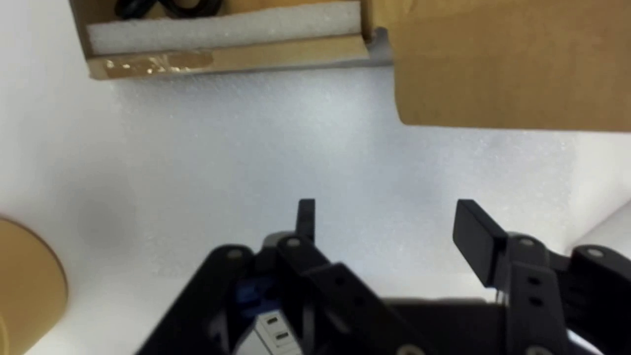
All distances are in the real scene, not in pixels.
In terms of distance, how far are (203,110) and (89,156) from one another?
0.255 ft

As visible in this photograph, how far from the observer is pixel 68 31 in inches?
7.70

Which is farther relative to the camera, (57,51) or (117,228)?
(117,228)

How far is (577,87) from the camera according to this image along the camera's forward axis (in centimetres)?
10.1

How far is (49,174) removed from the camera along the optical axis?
0.727ft

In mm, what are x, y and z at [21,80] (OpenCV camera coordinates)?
(-169, -56, 206)

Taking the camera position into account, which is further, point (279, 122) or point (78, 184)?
point (78, 184)

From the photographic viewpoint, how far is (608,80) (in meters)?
0.096

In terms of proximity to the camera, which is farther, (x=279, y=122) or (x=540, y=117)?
(x=279, y=122)

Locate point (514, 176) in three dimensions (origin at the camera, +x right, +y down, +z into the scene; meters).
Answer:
(0.108, -0.001, 0.199)

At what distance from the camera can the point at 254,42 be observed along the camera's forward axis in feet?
0.498

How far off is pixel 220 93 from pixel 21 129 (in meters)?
0.124

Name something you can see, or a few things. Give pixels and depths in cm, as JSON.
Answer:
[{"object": "brown cardboard box", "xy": [296, 53], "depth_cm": 14.8}]

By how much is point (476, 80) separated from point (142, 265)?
0.219 meters

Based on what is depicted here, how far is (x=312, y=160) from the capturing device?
0.204m

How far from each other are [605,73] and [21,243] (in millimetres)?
294

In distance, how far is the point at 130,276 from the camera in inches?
9.32

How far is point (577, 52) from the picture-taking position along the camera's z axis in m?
0.101
